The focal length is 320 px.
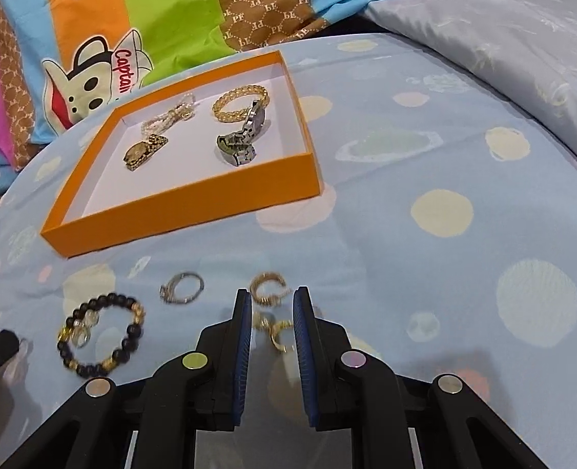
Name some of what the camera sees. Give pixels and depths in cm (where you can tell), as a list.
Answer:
- pale blue duvet (551, 46)
- gold pearl earring (277, 329): 14.1 cm

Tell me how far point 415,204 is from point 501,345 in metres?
0.09

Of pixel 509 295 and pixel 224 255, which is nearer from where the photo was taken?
pixel 509 295

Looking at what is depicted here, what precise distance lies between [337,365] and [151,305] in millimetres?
126

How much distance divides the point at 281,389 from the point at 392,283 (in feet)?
0.23

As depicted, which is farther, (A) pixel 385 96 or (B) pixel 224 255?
(A) pixel 385 96

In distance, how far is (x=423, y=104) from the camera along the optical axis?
0.741ft

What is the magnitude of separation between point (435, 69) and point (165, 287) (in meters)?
0.31

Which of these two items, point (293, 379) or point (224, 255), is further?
point (224, 255)

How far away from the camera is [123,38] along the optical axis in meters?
0.39

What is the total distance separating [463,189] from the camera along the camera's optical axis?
16.4 centimetres

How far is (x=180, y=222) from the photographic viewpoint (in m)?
0.19

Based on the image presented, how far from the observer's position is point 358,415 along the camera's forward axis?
0.06 metres

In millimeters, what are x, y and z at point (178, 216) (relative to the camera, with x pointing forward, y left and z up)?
(188, 68, 11)

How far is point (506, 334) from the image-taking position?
0.11m

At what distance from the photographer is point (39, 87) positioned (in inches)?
15.34

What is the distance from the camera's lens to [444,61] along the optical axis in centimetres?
27.4

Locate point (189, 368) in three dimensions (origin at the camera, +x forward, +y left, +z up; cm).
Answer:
(7.3, 2.5, -3.4)
